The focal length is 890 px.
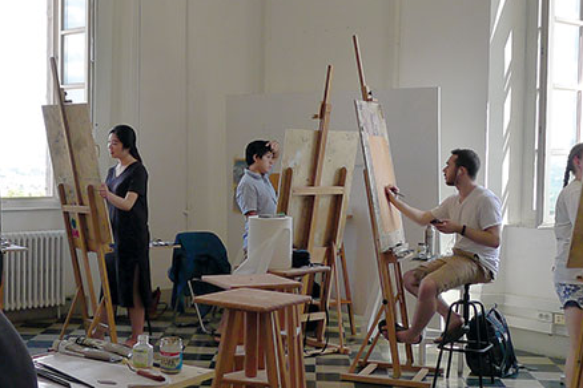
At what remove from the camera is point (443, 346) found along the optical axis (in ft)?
17.3

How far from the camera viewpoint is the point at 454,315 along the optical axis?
5.32 metres

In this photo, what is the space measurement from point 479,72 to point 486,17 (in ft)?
1.22

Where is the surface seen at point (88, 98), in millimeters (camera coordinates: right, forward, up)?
(-1597, 6969, 745)

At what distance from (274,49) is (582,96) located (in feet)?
8.97

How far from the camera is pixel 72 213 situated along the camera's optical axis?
18.2 feet

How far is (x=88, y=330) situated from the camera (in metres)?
5.49

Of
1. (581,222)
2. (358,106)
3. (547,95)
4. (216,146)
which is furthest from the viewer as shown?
(216,146)

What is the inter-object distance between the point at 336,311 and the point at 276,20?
103 inches

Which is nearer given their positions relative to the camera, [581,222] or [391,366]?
[581,222]

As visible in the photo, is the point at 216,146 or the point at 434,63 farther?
the point at 216,146

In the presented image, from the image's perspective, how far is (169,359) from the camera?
2.31 metres

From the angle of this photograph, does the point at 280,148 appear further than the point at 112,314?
Yes

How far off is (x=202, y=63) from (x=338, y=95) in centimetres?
147

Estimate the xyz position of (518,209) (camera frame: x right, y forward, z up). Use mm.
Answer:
(1597, 6288, -111)

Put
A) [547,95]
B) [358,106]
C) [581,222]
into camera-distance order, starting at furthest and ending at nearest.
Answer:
1. [547,95]
2. [358,106]
3. [581,222]

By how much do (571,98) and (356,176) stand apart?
1.62 meters

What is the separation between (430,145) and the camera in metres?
6.12

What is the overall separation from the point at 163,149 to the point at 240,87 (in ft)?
3.21

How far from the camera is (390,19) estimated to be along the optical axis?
6838 millimetres

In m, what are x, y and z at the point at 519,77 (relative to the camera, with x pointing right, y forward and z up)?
(1.60, 6.31, 0.82)

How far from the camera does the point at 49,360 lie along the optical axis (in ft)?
7.60

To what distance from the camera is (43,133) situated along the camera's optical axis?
7.12 m
